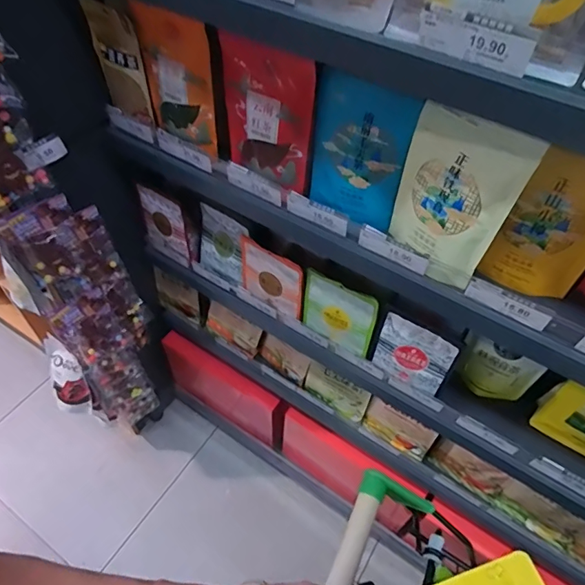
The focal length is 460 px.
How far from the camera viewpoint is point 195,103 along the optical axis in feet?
2.273

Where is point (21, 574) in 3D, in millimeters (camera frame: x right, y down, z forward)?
(-198, 205, 338)

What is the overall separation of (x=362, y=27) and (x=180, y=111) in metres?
0.350

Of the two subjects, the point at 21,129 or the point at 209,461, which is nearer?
the point at 21,129

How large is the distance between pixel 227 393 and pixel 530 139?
50.79 inches

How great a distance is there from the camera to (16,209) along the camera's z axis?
779 millimetres

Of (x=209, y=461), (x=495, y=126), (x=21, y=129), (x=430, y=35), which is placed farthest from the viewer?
(x=209, y=461)

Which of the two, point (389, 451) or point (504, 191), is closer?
point (504, 191)

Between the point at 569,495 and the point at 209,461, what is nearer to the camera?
the point at 569,495

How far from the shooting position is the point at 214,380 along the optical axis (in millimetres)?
1543

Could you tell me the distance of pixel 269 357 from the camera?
44.59 inches

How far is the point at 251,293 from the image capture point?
922 mm

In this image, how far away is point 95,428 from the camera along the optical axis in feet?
5.001

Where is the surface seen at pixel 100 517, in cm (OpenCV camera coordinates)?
(-59.1, 69.4, 143.1)

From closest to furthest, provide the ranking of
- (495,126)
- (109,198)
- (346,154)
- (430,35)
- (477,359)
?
(430,35)
(495,126)
(346,154)
(477,359)
(109,198)

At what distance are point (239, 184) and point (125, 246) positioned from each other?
1.494 feet

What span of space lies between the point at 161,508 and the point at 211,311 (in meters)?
0.697

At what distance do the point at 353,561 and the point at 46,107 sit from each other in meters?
0.921

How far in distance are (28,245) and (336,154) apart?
58.4 cm

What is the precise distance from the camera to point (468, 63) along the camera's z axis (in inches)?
16.71

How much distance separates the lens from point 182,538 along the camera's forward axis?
1401 millimetres

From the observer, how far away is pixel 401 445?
3.261 ft

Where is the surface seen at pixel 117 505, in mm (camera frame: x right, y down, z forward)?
(-546, 664, 1446)
